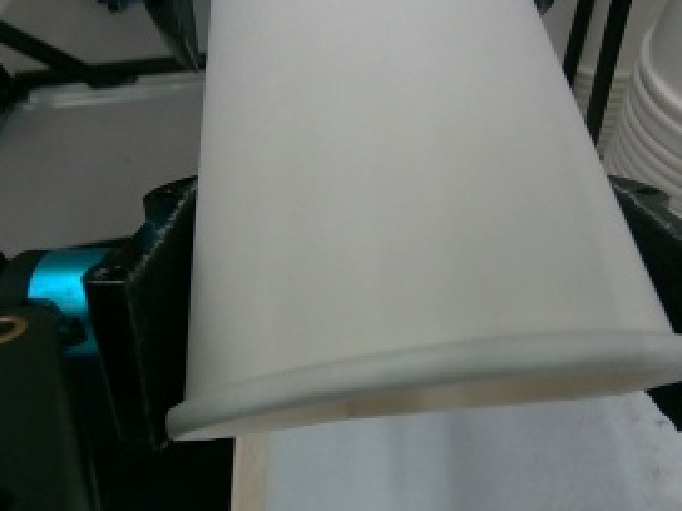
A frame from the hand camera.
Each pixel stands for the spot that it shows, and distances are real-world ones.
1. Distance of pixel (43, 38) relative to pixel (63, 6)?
Just about 0.225 m.
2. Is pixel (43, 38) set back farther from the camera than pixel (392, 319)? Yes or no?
yes
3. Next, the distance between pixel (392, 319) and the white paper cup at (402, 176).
roughly 0.019 m
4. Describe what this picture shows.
A close-up of an upside-down white cup between two black gripper jaws, with what looks like a stack of white cups in the background on the right.
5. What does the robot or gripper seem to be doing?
It seems to be holding an upside-down white cup between its jaws.
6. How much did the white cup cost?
The photo can't tell that.
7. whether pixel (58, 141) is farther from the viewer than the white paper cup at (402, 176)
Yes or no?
yes
